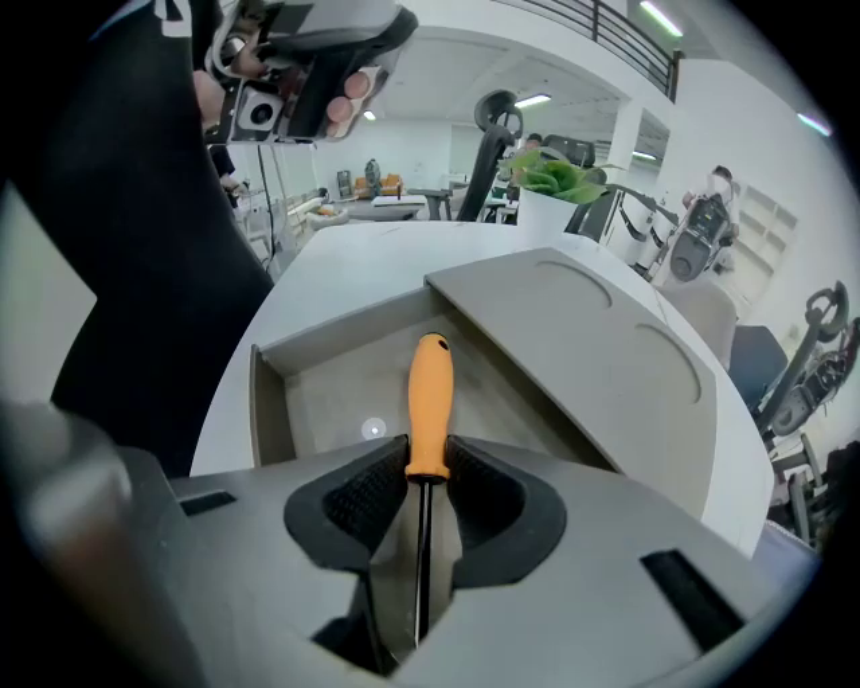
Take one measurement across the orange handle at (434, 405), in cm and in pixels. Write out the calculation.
True size ≈ 2.4 cm
Opposite edges: (409, 405), (451, 406)
Size in pixels = √((451 - 409)² + (406 - 405)²) = 42 px
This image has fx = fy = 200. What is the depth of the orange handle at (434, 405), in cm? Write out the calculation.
Distance = focal length × true size / size in pixels = 200 × 2.4 / 42 = 11.4 cm
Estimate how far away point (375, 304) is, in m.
0.145
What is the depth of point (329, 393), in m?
0.134
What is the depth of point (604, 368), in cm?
10.3
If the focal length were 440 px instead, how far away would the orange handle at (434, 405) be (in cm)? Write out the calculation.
Distance = focal length × true size / size in pixels = 440 × 2.4 / 42 = 25.1 cm
